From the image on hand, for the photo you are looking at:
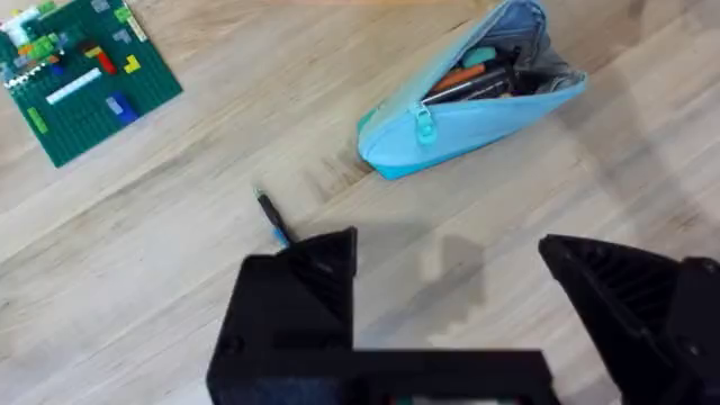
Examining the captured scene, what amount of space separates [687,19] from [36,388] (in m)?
0.844

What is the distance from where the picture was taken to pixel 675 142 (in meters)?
0.476

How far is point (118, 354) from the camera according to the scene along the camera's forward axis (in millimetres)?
432

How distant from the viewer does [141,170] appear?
1.493 ft

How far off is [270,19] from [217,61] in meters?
0.079

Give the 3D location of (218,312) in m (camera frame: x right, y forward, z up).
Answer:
(-0.148, 0.439, -0.113)

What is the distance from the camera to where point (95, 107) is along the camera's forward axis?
458mm

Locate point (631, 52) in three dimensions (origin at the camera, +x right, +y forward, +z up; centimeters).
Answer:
(32.8, 48.7, 18.4)

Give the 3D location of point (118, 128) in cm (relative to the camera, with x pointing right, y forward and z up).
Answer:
(-26.6, 45.8, 8.7)

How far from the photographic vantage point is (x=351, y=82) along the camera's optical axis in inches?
18.64

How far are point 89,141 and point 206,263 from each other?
0.190m

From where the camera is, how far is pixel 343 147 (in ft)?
1.523

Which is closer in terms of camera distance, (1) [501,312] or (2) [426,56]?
(1) [501,312]

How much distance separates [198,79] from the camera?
0.469 meters

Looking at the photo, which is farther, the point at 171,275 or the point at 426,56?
the point at 426,56

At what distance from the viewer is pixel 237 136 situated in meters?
0.462

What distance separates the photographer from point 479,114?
0.383 m

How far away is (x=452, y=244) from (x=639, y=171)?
0.768 ft

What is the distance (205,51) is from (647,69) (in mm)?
520

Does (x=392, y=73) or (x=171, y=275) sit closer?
(x=171, y=275)

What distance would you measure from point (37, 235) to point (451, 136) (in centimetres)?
45.3
